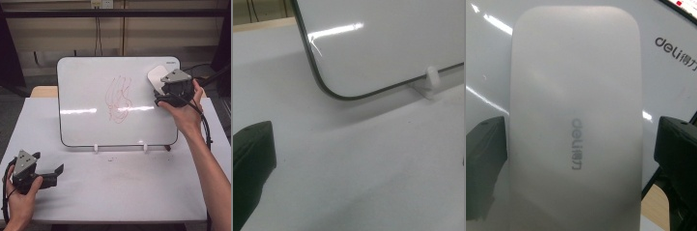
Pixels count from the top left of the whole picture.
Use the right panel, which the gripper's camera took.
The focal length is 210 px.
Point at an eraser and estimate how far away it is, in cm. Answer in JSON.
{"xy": [575, 119], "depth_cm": 8.7}
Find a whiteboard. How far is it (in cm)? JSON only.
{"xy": [676, 53], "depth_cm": 12.4}
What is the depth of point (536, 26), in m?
0.091
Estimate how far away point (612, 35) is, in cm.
9.2
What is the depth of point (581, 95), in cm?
8.8
